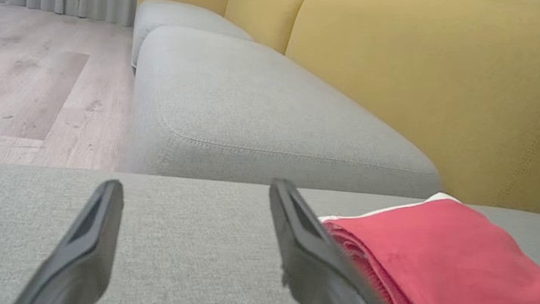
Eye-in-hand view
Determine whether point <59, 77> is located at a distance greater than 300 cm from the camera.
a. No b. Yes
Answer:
a.
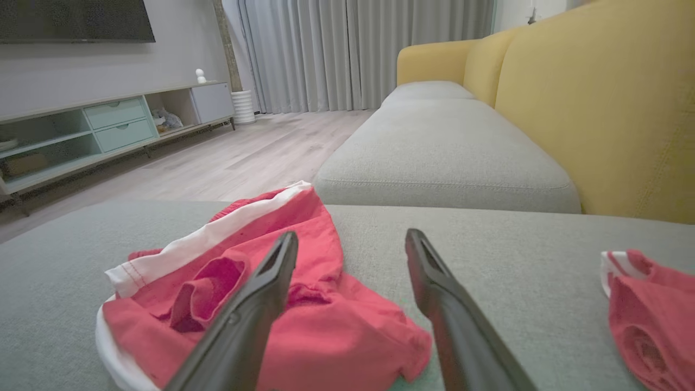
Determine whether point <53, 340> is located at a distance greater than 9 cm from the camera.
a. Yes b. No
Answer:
a.
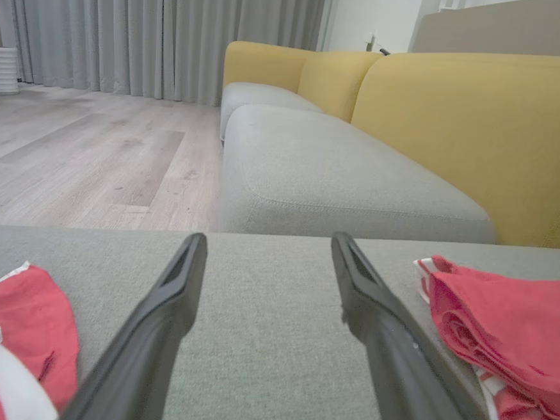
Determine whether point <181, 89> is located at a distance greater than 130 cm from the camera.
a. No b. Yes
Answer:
b.
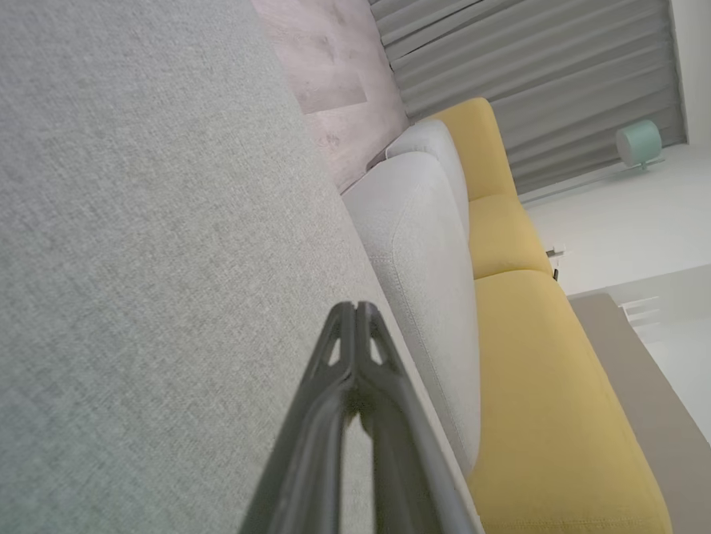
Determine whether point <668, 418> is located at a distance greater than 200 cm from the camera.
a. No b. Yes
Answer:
a.
